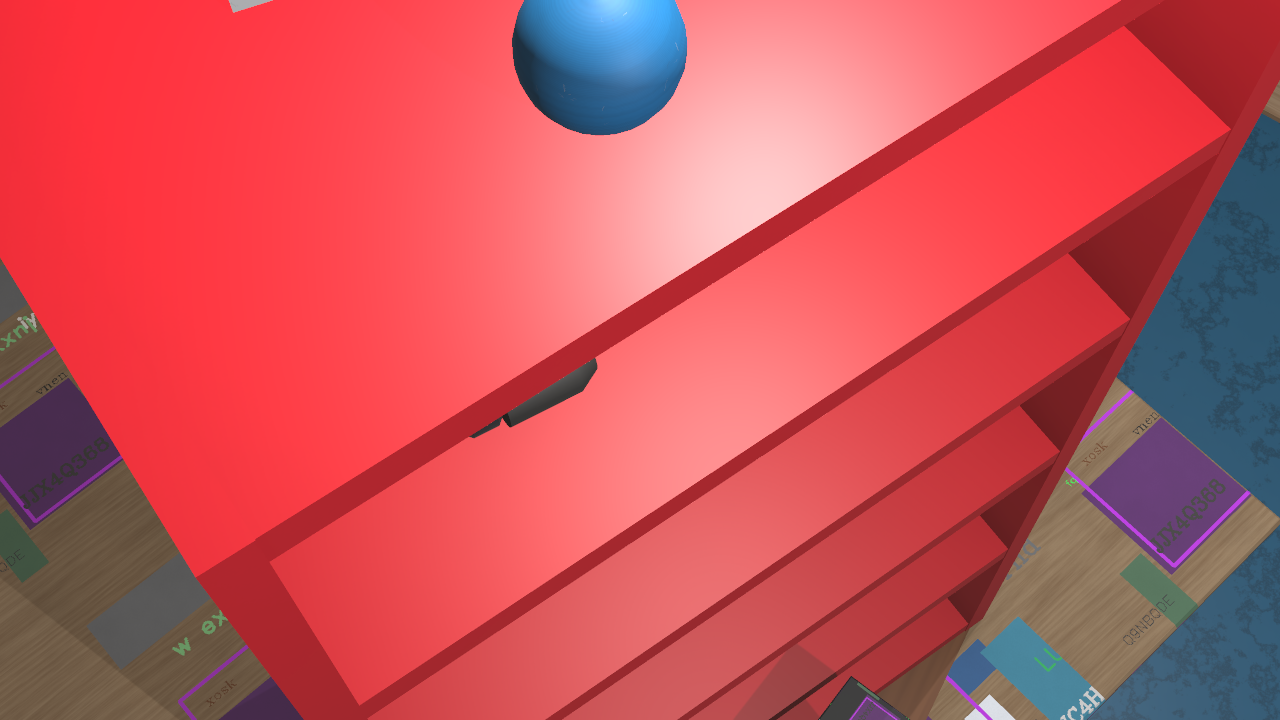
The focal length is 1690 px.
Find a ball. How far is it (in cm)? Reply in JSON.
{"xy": [599, 60], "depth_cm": 36.5}
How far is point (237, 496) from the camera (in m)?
0.36
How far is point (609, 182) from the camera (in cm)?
39.1
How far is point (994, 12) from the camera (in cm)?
41.1
